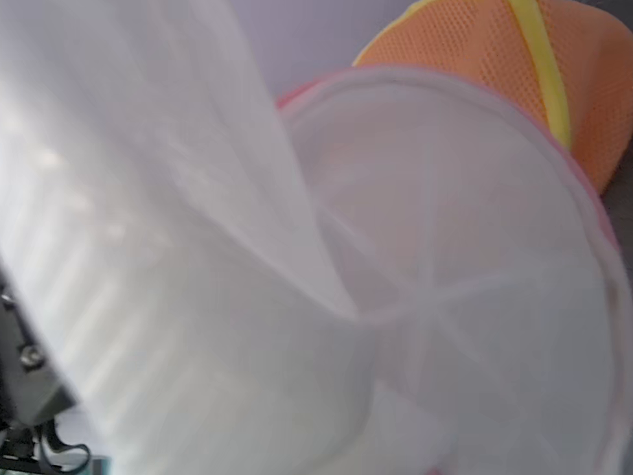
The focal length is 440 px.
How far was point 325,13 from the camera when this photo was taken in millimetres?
566

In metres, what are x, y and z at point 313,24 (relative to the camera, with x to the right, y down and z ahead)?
(-0.006, -0.258, 0.566)

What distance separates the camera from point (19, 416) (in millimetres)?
140

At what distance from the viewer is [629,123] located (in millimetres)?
280

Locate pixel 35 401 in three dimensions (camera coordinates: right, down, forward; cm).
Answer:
(-9.6, 5.2, 14.1)

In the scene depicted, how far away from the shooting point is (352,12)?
57.9 cm

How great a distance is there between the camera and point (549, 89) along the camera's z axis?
239mm

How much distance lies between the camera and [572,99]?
0.804 ft

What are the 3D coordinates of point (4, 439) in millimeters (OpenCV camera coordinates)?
(-114, 68, 149)

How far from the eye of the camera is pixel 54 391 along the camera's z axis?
0.466 feet

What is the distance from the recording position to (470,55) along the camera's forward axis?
265mm

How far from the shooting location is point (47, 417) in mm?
144
